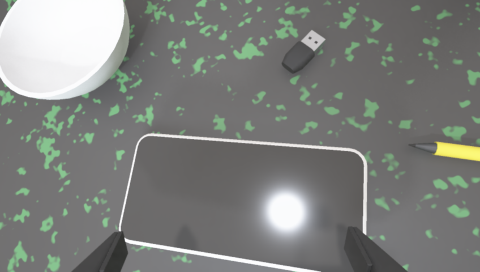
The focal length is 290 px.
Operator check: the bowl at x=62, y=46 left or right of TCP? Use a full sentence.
For alignment with the bowl at x=62, y=46, the direction of travel is left.

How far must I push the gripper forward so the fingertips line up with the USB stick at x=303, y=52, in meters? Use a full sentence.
The fingertips would come level with the USB stick at x=303, y=52 after a forward move of 0.087 meters.

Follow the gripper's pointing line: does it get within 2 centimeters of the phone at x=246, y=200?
Yes.

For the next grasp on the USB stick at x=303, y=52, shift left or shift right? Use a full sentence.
The USB stick at x=303, y=52 lies to the gripper's right.

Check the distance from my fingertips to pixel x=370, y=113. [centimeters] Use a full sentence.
The straight-line distance between the gripper tips and pixel x=370, y=113 is 11.2 centimeters.

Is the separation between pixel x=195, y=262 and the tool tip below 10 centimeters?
Yes.

